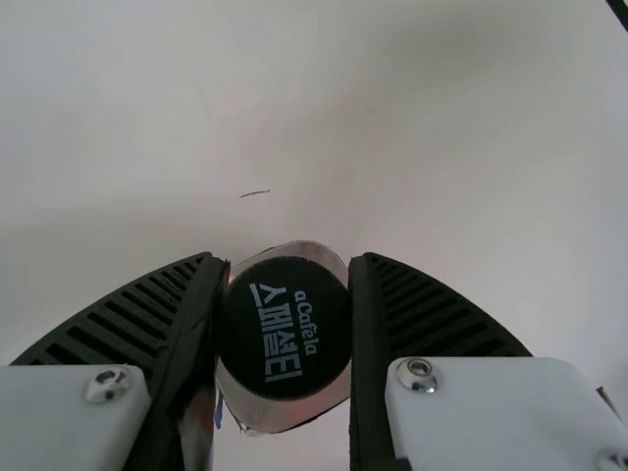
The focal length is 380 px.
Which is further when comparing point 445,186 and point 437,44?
point 437,44

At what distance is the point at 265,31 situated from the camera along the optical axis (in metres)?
0.33

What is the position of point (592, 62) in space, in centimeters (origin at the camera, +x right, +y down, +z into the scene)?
(26.4, -15.9, 36.0)

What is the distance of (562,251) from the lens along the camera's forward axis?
1.019ft

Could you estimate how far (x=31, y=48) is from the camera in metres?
0.31

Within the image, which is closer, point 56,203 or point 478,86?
point 56,203

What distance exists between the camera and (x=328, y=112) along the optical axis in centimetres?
32.0

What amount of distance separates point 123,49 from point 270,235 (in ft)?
0.66

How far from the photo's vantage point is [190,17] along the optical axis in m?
0.33

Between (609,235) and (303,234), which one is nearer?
(303,234)

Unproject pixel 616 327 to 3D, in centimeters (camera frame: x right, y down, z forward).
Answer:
(23.9, 7.7, 30.0)

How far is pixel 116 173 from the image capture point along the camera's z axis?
290mm

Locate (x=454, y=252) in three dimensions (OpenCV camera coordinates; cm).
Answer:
(11.1, 1.8, 30.1)

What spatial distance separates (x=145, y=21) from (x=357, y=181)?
0.23 meters

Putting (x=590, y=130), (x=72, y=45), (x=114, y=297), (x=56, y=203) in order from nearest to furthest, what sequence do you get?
(x=114, y=297), (x=56, y=203), (x=72, y=45), (x=590, y=130)

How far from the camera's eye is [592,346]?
29.4cm

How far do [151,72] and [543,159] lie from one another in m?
0.34

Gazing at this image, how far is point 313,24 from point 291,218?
0.18 metres

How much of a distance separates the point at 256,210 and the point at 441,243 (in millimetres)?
147

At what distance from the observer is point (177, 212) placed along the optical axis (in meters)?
0.29

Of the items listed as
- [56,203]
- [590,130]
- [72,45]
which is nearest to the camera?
[56,203]

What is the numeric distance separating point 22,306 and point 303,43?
0.30 metres

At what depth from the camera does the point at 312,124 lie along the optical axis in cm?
31.6
